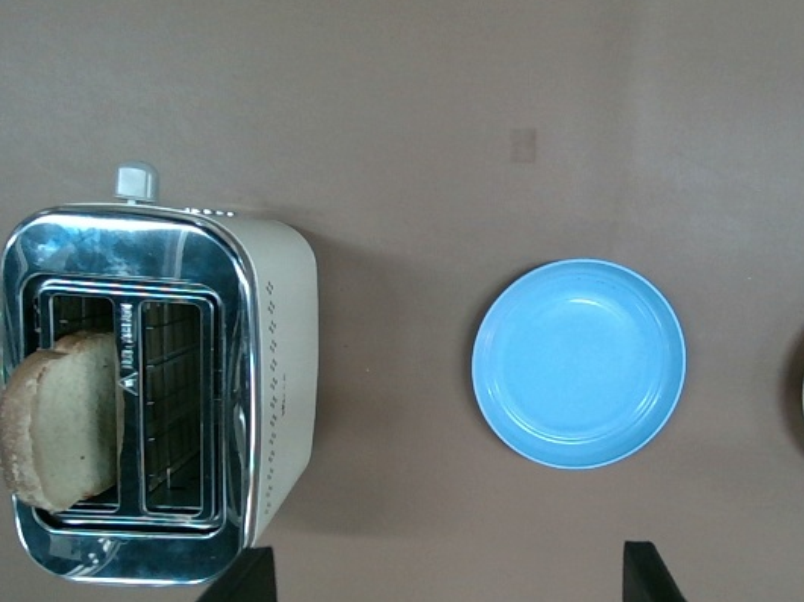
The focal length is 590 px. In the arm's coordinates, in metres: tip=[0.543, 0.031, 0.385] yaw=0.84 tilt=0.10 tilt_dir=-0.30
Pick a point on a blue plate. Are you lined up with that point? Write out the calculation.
Blue plate: at (578, 355)
Going straight down, the gripper lands at: (460, 326)
Offset right in the picture ≈ 0.110 m
Offset up in the picture ≈ -0.030 m
Picture right, in the arm's axes = (cos(yaw), sin(yaw)) = (cos(0.84), sin(0.84)) = (0.667, 0.745)
Picture up, in the arm's axes = (-sin(yaw), cos(yaw)) = (-0.745, 0.667)
Move = offset right * picture right + offset up * picture up = 0.110 * (0.667, 0.745) + (-0.030) * (-0.745, 0.667) = (0.096, 0.062) m
New position = tip + move = (0.543, 0.031) + (0.096, 0.062) = (0.639, 0.093) m
Distance to move = sqrt(0.096^2 + 0.062^2) = 0.114 m
Lined up (within 0.02 m)? 0.114 >= 0.02, so no
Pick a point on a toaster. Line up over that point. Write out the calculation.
Toaster: at (204, 294)
Going straight down, the gripper lands at: (460, 326)
Offset right in the picture ≈ -0.153 m
Offset up in the picture ≈ 0.055 m
Picture right, in the arm's axes = (cos(yaw), sin(yaw)) = (cos(0.84), sin(0.84)) = (0.667, 0.745)
Picture up, in the arm's axes = (-sin(yaw), cos(yaw)) = (-0.745, 0.667)
Move = offset right * picture right + offset up * picture up = -0.153 * (0.667, 0.745) + 0.055 * (-0.745, 0.667) = (-0.143, -0.077) m
New position = tip + move = (0.543, 0.031) + (-0.143, -0.077) = (0.400, -0.046) m
Distance to move = sqrt((-0.143)^2 + (-0.077)^2) = 0.162 m
Lined up before the move (within 0.02 m)? 0.162 >= 0.02, so no
